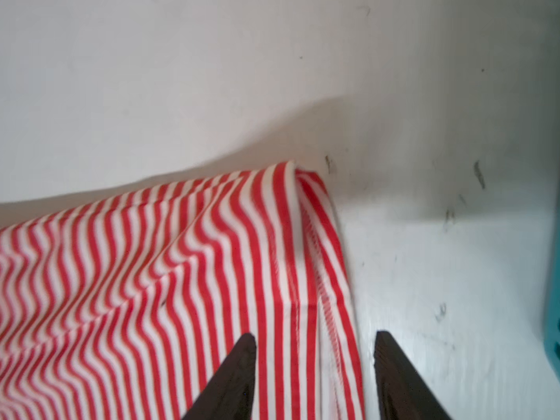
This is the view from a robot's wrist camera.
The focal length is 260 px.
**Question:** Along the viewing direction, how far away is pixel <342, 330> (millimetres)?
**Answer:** approximately 141 mm

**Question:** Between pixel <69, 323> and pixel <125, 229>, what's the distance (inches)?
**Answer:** approximately 2.6 in

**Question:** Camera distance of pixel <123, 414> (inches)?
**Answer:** approximately 7.2 in

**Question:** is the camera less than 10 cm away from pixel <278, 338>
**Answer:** no

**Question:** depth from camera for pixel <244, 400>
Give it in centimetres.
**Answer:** approximately 8.5 cm

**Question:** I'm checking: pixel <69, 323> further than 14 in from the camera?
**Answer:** no

